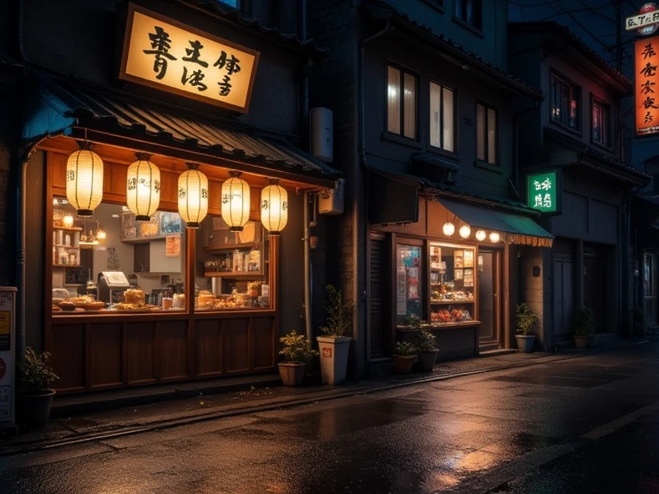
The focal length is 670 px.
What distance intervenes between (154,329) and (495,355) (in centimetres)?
1059

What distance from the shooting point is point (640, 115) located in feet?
78.6

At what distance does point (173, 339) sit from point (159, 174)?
2.91 metres

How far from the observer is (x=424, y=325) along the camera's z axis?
1516 centimetres

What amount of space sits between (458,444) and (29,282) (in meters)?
6.22

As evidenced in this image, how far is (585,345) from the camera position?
21.1 m

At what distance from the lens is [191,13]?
11.4m

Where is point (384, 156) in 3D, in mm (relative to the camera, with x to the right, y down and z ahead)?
(1226, -2021, 14907)

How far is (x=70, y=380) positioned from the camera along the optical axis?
32.1ft

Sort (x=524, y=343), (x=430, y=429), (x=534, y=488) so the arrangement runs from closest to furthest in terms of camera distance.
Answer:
(x=534, y=488) < (x=430, y=429) < (x=524, y=343)

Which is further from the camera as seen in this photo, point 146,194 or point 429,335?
point 429,335

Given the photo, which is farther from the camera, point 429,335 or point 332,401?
point 429,335

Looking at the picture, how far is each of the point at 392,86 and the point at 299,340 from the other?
21.3 feet

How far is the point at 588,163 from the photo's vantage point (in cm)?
2040

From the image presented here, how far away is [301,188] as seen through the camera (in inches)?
505

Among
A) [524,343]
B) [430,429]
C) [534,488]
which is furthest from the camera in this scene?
[524,343]

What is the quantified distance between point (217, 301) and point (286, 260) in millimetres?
1593

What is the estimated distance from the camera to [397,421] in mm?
9535

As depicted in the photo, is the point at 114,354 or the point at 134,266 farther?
the point at 134,266

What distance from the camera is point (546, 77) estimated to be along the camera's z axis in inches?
810

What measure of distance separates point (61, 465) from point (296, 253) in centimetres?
706

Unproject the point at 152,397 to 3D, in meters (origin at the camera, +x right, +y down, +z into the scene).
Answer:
(-2.78, 2.37, 10.36)

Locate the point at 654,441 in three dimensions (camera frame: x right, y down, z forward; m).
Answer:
(4.00, 2.39, 8.36)
